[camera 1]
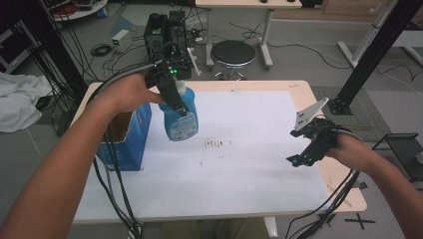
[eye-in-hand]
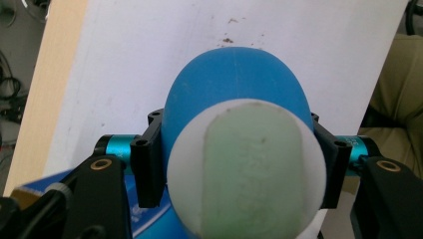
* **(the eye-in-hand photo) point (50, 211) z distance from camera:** 6.5 cm
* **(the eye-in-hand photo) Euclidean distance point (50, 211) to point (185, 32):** 34.6 cm
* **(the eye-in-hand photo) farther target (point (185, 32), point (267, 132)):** point (185, 32)
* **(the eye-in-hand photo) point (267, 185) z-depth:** 6.2 cm
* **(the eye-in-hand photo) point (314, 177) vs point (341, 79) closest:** point (314, 177)
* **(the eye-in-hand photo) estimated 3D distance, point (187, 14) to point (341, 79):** 26.8 cm
